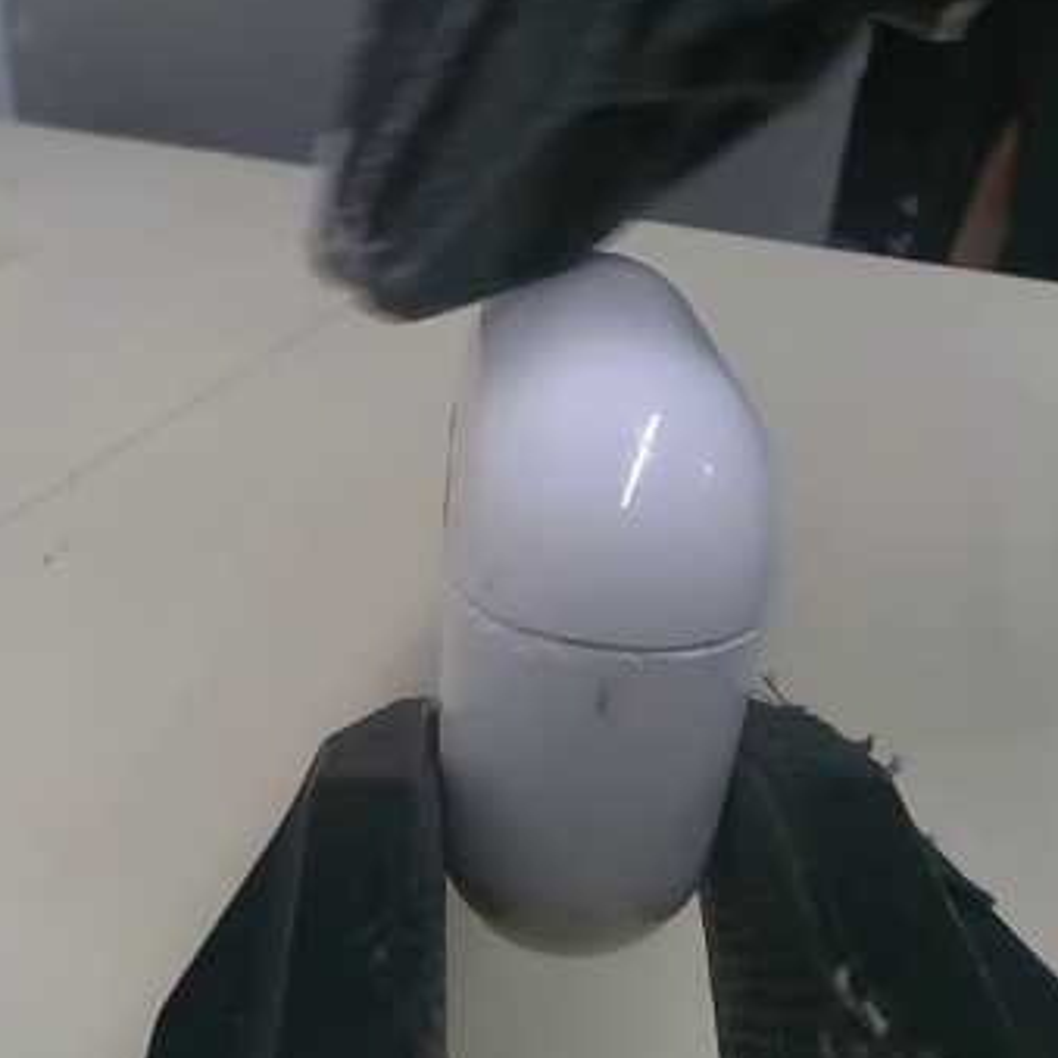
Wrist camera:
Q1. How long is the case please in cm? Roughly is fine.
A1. ~5 cm

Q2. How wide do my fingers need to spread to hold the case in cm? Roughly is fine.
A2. ~2 cm

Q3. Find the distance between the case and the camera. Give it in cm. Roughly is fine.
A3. ~7 cm

